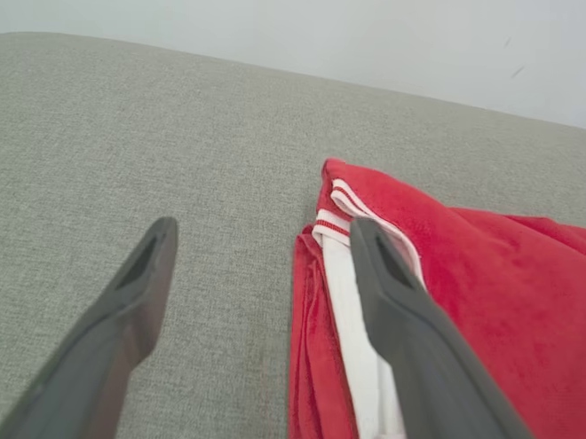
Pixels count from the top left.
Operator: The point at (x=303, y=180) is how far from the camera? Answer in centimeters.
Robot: Looks like 26.4 centimeters.
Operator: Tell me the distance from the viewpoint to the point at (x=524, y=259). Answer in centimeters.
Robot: Maybe 21.0 centimeters.
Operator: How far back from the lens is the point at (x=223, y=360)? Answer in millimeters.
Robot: Looks like 178 millimeters.
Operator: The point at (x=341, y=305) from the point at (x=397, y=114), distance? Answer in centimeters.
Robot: 23.3 centimeters
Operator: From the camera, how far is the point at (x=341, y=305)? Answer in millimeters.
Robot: I'd estimate 185 millimeters.
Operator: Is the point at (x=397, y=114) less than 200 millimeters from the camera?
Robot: No.
